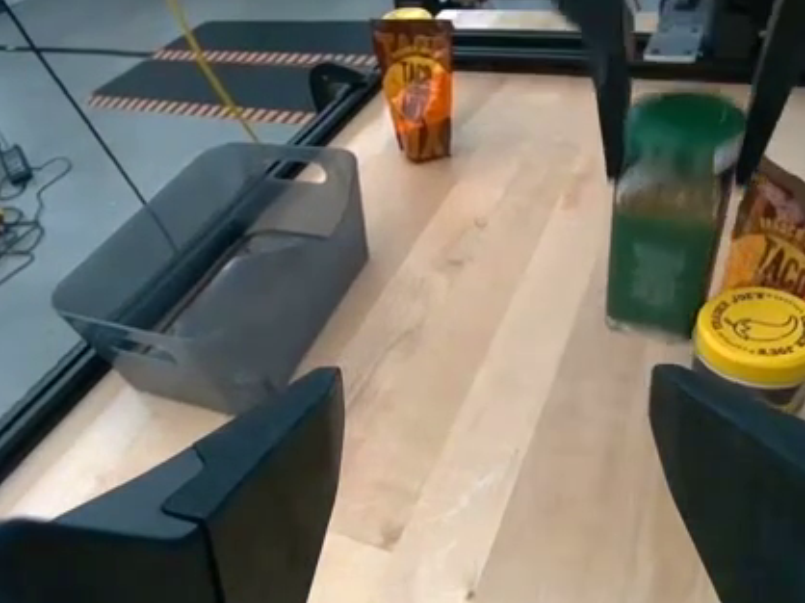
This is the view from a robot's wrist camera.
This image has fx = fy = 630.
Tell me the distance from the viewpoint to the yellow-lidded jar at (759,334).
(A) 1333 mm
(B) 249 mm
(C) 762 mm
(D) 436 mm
B
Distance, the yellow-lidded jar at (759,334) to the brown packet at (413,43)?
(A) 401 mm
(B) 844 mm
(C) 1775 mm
A
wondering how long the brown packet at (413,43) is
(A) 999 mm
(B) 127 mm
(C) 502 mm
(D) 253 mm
B
